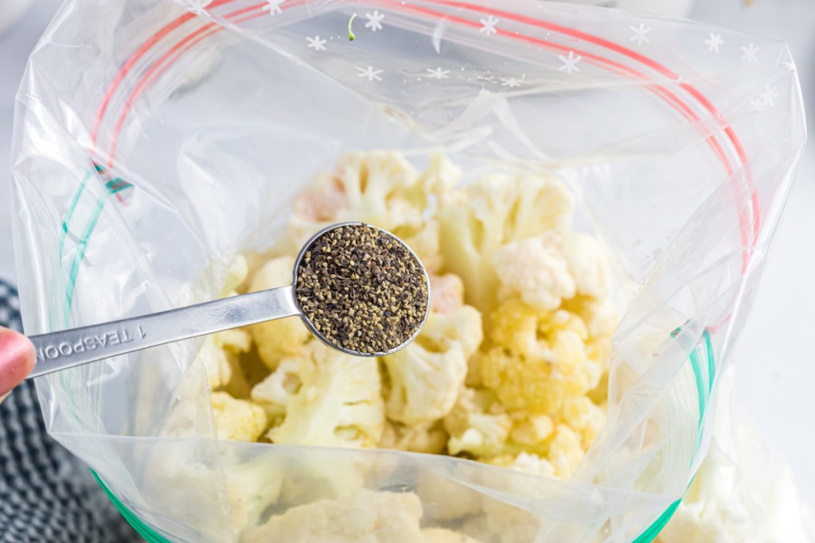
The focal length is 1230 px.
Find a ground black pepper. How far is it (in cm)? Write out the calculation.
Location: (361, 289)
Opposite edges: (306, 248), (416, 330)
Span in the image = √((416 − 306)² + (330 − 248)²) = 137 px
Physical span ≈ 3.3 cm
Distance = focal length × physical span / span in the image = 1230 × 3.3 / 137 = 29.6 cm
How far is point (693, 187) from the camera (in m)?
0.315
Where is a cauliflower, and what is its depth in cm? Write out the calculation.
Location: (496, 226)
Opposite edges: (445, 269), (551, 178)
Span in the image = √((551 − 445)² + (269 − 178)²) = 140 px
Physical span ≈ 3.8 cm
Distance = focal length × physical span / span in the image = 1230 × 3.8 / 140 = 33.4 cm
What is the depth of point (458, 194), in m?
0.338
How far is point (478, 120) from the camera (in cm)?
32.3
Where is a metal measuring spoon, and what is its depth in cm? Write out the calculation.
Location: (197, 319)
Opposite edges: (37, 352), (426, 274)
Span in the image = √((426 − 37)² + (352 − 274)²) = 397 px
Physical span ≈ 8.2 cm
Distance = focal length × physical span / span in the image = 1230 × 8.2 / 397 = 25.4 cm
